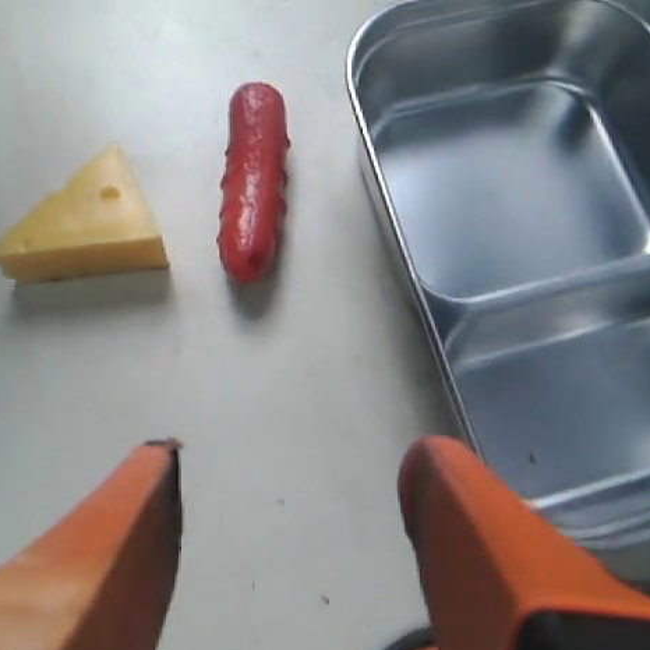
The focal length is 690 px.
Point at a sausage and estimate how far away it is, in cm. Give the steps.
Pixel: (253, 180)
Edges: (249, 284), (259, 81)
Span in the image = sqrt((259 - 249)^2 + (284 - 81)^2) = 203 px
Actual span: about 9.7 cm
Distance = focal length * actual span / span in the image = 690 * 9.7 / 203 = 33.0 cm
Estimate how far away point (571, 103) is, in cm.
35.1
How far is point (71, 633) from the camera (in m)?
0.065
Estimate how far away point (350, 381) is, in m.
0.302
